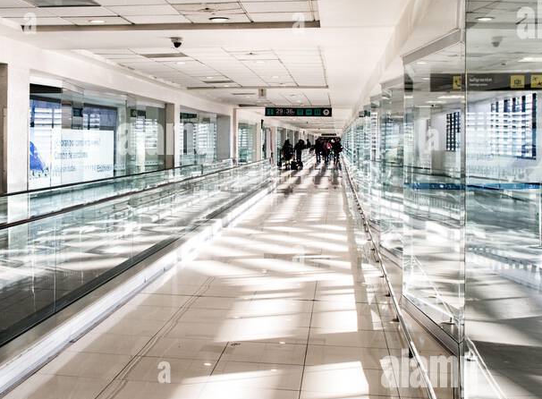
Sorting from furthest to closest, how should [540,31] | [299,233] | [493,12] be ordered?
[540,31] > [299,233] > [493,12]

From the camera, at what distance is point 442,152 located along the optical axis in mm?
25825

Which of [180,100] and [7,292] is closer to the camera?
[7,292]

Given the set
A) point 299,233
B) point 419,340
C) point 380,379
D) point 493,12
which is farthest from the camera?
point 299,233

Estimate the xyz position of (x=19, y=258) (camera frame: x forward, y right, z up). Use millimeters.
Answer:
(5845, -2041, -479)

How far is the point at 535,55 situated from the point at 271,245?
9.31 metres

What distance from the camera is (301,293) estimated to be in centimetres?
824

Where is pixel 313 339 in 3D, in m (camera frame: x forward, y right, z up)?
(6.34, 0.34, -1.16)

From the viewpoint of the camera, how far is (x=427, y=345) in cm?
628

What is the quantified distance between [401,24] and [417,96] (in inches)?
79.5

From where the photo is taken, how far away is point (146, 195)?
9.91 m

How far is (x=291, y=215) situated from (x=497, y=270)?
672 centimetres

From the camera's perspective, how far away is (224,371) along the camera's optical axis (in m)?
5.37

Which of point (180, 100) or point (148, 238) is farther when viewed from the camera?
point (180, 100)

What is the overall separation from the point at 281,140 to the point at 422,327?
63.1m

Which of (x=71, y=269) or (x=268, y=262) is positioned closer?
(x=71, y=269)

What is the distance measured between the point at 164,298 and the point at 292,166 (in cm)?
3507

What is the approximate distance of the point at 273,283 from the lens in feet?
29.1

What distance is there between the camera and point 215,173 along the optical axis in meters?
16.5

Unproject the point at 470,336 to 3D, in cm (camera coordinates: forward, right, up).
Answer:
(713, 178, -124)

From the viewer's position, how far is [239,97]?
1023 inches

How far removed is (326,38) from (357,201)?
9755mm

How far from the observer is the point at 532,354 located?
6544 mm
